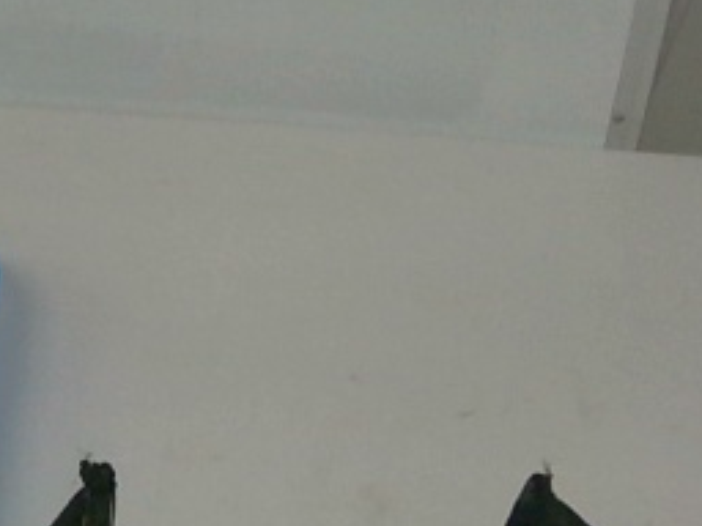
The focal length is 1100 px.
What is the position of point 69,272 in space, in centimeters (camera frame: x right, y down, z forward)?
(-12.3, 0.5, 46.8)

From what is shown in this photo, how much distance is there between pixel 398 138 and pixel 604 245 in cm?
12.4

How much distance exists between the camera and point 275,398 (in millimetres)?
438

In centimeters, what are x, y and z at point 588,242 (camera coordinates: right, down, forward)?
(11.6, -0.9, 56.5)

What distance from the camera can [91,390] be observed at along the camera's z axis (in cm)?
41.8

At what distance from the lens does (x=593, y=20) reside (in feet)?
2.058

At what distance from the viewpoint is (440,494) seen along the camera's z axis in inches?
16.48

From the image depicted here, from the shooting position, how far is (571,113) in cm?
64.6

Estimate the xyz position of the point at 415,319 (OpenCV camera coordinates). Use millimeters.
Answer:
(27, 26, 493)

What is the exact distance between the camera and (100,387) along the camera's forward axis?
1.380 ft

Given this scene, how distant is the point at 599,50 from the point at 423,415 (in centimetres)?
28.0

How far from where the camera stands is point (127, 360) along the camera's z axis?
0.436 m

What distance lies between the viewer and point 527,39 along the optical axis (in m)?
0.625

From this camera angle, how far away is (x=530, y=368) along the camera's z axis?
484 mm

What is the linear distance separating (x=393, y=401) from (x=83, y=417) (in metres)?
0.126
